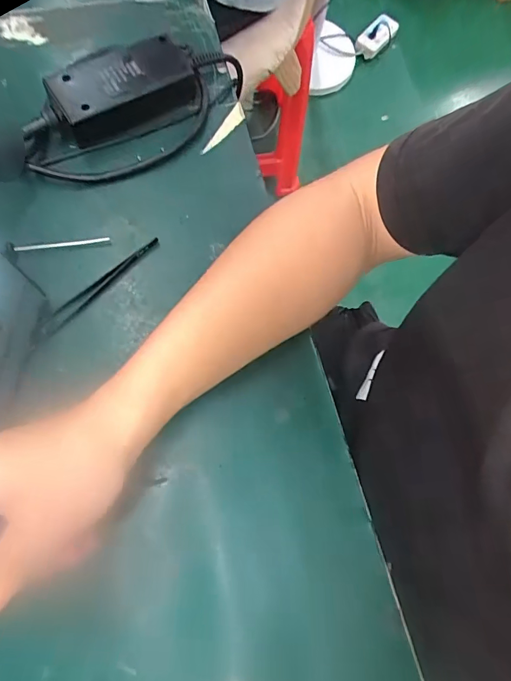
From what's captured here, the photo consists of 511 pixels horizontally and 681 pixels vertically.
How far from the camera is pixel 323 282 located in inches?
12.60

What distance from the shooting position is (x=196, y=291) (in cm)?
28.0

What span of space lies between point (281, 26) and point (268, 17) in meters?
0.026

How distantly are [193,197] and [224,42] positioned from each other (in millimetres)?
527

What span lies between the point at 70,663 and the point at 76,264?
0.902 ft

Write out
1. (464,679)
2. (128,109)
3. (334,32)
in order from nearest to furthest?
(464,679)
(128,109)
(334,32)

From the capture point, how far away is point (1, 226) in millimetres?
343

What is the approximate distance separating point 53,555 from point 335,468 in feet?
0.637

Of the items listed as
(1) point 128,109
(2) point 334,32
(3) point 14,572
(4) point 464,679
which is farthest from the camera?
(2) point 334,32

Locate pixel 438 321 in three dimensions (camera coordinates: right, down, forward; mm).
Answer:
(130, -14, 307)

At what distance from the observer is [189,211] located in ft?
1.212

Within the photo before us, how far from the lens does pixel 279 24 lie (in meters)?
0.733

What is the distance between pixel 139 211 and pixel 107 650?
32.0 cm

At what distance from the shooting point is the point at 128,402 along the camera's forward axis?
0.236 metres

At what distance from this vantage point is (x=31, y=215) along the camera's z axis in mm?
348

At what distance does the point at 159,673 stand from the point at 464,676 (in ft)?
0.663

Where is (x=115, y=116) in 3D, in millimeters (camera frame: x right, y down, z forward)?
(-117, -187, 359)

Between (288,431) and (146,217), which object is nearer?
(288,431)

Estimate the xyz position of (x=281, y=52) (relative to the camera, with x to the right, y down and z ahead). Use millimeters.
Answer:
(46, -511, 763)

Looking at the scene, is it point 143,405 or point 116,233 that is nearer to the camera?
point 143,405

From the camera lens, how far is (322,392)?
1.111ft

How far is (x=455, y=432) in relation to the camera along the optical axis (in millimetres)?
322

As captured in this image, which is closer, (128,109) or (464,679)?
(464,679)
